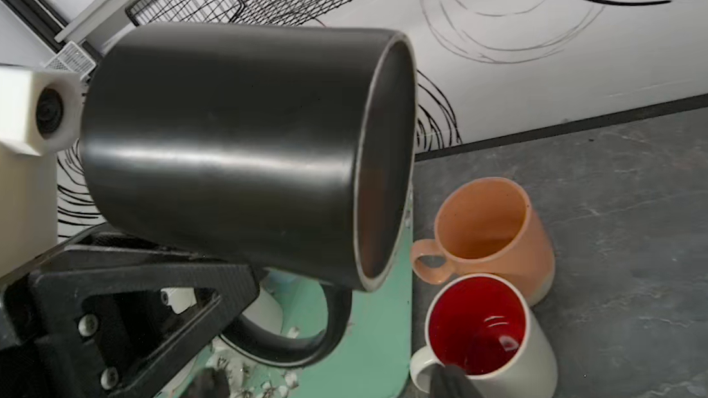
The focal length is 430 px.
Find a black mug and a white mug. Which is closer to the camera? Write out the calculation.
Black mug: pixel (249, 128), depth ≈ 11.6 cm
White mug: pixel (481, 326), depth ≈ 39.4 cm
Depths: 11.6 < 39.4
Closer: black mug
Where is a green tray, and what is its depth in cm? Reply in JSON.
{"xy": [357, 380], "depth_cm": 46.0}
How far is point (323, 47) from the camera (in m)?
0.122
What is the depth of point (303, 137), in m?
0.111
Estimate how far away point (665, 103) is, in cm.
49.1
